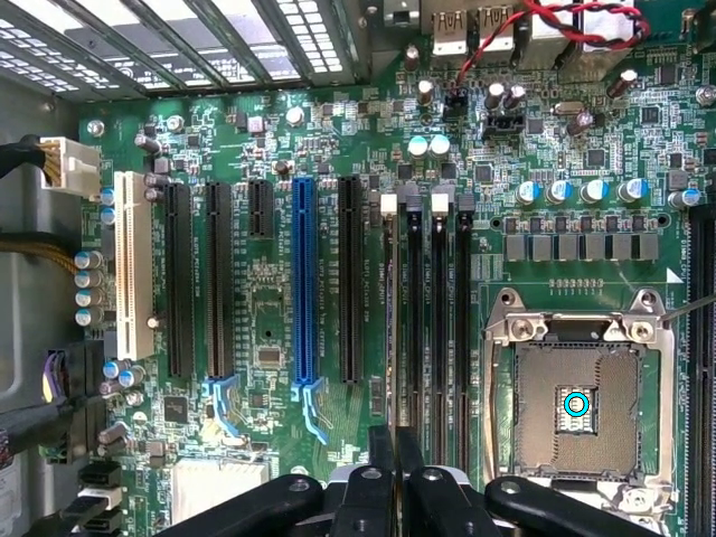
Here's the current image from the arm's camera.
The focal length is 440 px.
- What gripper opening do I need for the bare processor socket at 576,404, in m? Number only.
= 0.048
